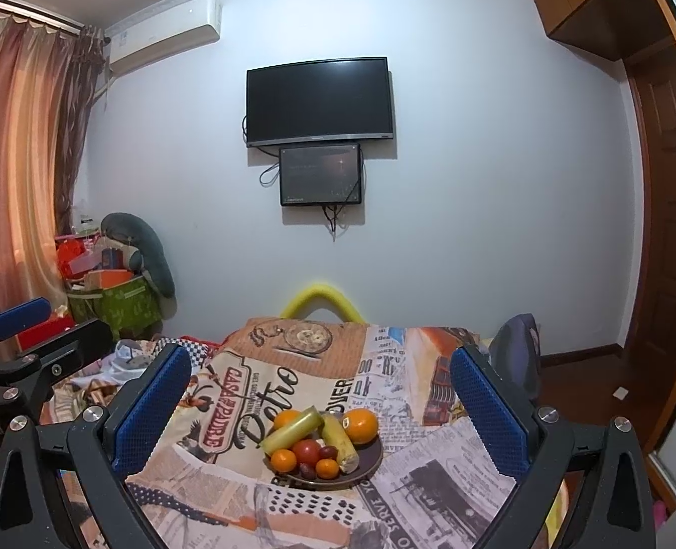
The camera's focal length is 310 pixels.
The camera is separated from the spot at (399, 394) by 615 millimeters.
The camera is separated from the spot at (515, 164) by 1364 millimeters.
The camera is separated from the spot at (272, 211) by 1549 millimeters.
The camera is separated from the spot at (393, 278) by 1562 millimeters.
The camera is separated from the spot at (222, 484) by 364 millimeters.
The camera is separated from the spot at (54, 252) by 1236 millimeters.
